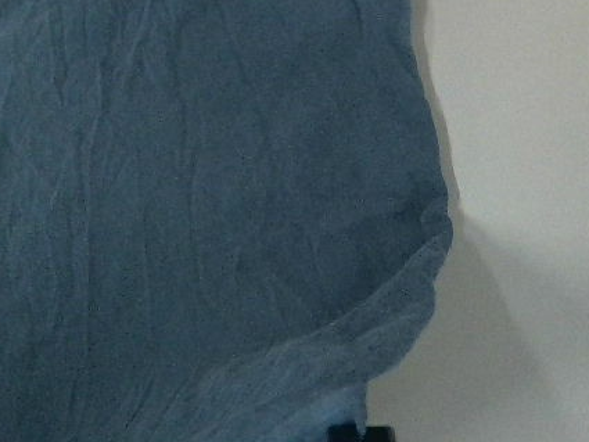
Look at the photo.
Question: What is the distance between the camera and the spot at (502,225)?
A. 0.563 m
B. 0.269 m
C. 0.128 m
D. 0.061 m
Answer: B

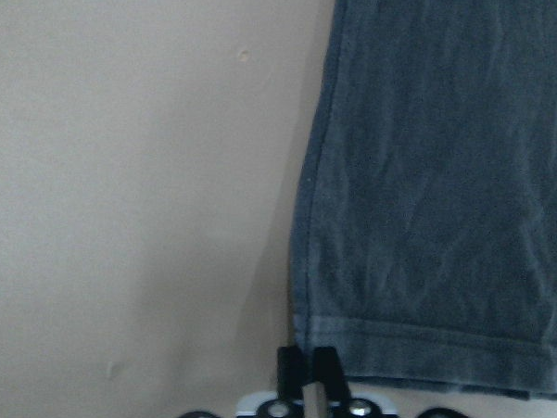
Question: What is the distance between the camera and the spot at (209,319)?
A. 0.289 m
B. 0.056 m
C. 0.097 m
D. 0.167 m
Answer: D

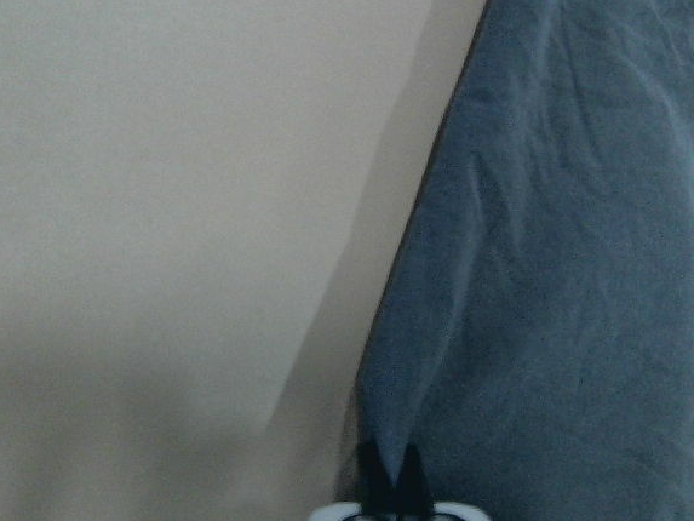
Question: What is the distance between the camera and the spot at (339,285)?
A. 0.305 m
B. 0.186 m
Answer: B

